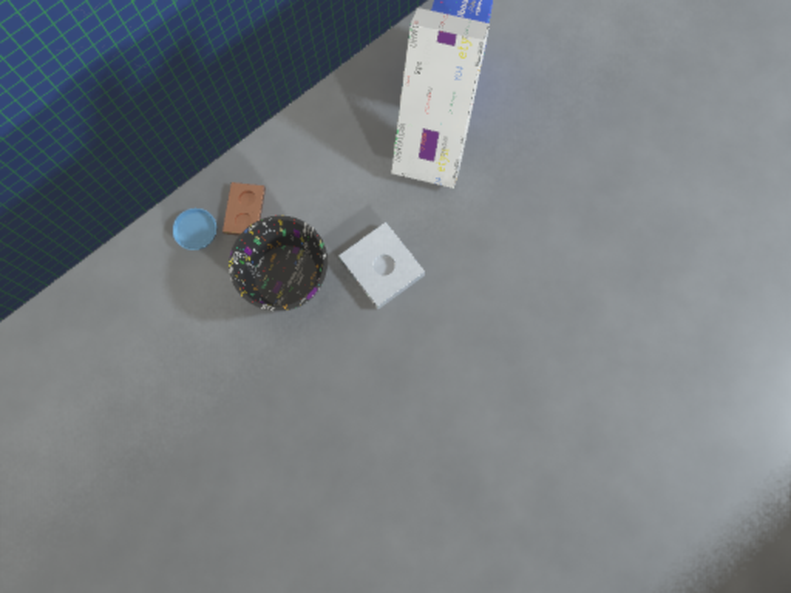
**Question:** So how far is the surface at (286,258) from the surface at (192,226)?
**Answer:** 12.1 cm

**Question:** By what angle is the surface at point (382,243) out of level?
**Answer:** 0 deg

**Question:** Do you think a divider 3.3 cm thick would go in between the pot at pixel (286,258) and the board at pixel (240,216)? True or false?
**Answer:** False

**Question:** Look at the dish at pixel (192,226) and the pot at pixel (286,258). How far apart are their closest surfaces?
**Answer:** 5.3 cm

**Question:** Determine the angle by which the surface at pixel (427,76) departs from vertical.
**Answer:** 29 deg

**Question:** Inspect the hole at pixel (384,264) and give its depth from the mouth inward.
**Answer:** 0.9 cm

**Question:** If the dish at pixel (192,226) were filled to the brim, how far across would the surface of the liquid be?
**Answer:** 4.9 cm

